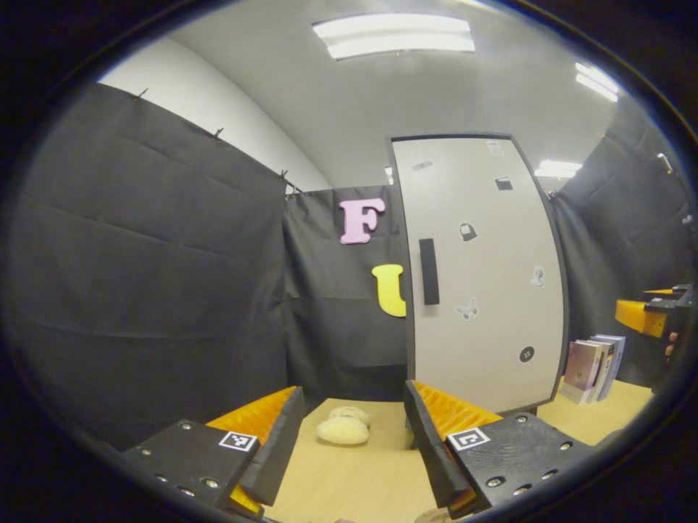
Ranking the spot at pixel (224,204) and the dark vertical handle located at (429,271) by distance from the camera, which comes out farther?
The spot at pixel (224,204) is further away.

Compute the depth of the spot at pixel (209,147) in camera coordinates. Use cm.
Estimated at 89.2 centimetres.

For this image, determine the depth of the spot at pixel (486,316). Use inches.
I'd estimate 16.8 inches.

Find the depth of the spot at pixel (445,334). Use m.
It's about 0.446 metres away.

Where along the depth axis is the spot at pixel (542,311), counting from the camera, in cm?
It's roughly 37.1 centimetres from the lens.

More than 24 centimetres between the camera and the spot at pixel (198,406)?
yes

